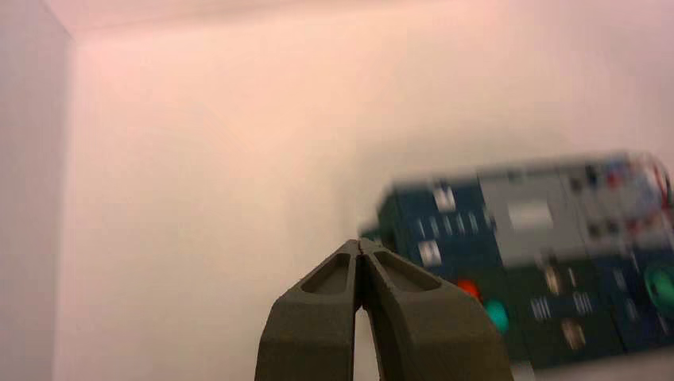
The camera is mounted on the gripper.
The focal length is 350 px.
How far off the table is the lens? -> 0.45 m
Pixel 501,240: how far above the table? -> 0.09 m
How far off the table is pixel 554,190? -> 0.09 m
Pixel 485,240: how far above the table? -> 0.09 m
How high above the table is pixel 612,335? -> 0.09 m
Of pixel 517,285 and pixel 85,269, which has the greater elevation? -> pixel 517,285
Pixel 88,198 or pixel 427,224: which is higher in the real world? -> pixel 427,224
